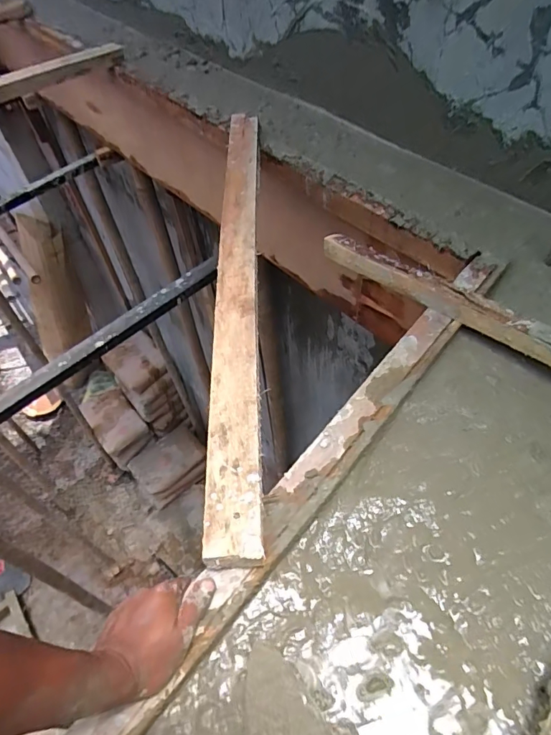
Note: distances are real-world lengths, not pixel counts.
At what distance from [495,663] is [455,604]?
57 mm

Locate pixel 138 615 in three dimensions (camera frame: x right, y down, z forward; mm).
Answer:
(-125, 227, 429)

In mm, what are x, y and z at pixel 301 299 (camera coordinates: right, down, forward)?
(97, -251, 1734)

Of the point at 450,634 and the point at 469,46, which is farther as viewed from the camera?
the point at 469,46

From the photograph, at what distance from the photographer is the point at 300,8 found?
1029mm

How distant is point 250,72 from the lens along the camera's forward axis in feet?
4.116

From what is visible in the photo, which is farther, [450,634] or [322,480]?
[322,480]

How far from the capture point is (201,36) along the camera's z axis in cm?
132.3

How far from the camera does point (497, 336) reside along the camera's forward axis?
645 millimetres

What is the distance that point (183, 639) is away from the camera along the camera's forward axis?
1.389 feet

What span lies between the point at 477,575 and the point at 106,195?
2.731 m

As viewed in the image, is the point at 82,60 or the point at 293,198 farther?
the point at 82,60

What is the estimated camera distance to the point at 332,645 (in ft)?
1.507

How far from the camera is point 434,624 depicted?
0.461 metres

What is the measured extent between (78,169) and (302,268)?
1474 mm

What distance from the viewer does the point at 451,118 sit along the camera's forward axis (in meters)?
0.897

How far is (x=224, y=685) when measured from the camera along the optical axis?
1.453 ft

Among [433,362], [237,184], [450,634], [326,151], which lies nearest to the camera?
[450,634]

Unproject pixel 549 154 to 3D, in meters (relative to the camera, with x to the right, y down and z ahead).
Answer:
(0.470, -0.364, 0.803)

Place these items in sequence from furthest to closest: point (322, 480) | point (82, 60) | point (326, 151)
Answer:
point (82, 60) → point (326, 151) → point (322, 480)

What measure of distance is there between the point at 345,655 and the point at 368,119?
1.027m

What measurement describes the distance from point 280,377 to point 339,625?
1618 millimetres

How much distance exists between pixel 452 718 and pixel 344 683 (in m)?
0.095
